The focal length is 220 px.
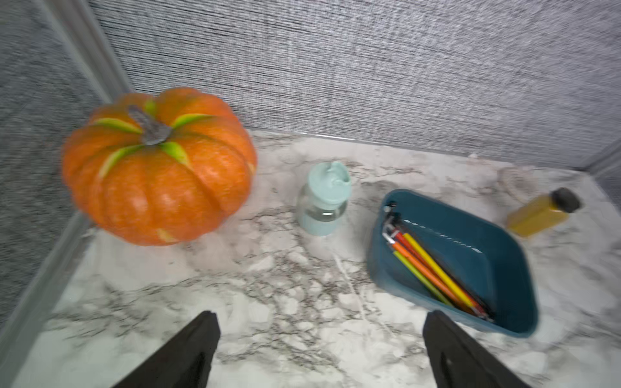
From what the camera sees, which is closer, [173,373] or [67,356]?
[173,373]

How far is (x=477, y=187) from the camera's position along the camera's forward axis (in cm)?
49.8

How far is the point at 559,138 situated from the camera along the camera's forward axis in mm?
556

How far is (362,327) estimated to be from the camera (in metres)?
0.31

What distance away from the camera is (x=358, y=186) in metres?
0.44

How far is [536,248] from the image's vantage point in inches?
17.28

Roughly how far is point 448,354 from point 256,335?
26.9cm

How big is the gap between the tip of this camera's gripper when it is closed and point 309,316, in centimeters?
23.6

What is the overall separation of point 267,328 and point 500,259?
0.39m

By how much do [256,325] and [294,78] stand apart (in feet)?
1.34

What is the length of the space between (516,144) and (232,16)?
707 mm

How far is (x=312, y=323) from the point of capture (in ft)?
0.99

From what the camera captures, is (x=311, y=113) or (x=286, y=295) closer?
(x=286, y=295)

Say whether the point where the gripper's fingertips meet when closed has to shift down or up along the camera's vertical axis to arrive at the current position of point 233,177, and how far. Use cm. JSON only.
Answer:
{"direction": "up", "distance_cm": 7.5}

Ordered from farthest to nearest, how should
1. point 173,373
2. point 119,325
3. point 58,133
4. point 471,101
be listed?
1. point 471,101
2. point 58,133
3. point 119,325
4. point 173,373

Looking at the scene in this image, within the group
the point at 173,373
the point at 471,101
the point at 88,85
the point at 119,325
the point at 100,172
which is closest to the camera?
the point at 173,373

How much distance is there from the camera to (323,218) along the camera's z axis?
0.32 metres

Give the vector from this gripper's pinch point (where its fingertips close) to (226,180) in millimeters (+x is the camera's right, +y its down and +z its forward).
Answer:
(-115, -71, 181)

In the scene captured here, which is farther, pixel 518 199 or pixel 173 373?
pixel 518 199

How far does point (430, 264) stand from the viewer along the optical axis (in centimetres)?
36.2

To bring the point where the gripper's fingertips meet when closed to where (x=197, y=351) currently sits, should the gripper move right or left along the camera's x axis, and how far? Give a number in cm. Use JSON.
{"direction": "left", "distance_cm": 4.5}

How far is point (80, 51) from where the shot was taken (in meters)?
0.35

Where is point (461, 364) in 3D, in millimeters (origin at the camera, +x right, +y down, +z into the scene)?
(46, 50, 70)

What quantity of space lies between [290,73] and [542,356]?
614 mm

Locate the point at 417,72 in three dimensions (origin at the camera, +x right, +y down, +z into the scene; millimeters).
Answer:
(199, -232, 430)

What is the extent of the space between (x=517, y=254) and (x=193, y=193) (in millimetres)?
474

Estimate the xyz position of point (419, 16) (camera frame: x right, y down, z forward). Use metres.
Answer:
(0.170, -0.283, 0.363)
